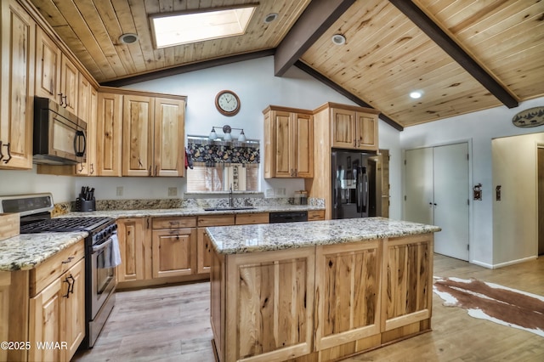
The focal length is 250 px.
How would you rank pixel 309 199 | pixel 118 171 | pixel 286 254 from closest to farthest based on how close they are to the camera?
pixel 286 254 → pixel 118 171 → pixel 309 199

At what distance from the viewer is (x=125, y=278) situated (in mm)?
2949

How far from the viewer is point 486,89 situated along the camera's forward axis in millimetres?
3512

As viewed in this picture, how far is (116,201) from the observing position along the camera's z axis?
339 cm

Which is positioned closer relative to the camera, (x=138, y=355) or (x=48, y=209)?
(x=138, y=355)

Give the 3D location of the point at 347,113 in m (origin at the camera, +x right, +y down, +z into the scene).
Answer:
(1.14, -1.03, 3.82)

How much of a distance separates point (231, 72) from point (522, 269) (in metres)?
5.38

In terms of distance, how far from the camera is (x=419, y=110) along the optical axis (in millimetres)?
4559

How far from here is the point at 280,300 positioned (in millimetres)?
1631

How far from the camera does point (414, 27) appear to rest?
303 centimetres

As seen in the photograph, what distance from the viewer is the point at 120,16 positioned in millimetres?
2166

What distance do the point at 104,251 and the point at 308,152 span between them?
302cm

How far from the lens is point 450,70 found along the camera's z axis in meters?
3.44

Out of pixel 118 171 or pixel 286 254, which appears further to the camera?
pixel 118 171

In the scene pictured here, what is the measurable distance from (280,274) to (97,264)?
1.51 meters

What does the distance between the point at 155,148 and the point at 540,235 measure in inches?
264

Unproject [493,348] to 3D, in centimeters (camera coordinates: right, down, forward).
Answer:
(174, 132, 198)

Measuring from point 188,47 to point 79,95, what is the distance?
137cm

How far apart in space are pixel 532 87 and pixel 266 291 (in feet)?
13.9

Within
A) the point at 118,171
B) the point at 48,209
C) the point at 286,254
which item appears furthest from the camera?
the point at 118,171

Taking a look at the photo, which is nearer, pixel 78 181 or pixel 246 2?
pixel 246 2

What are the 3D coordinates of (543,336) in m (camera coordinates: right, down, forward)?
(2.31, 1.32, 2.14)

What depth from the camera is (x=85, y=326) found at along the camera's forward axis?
1.89m
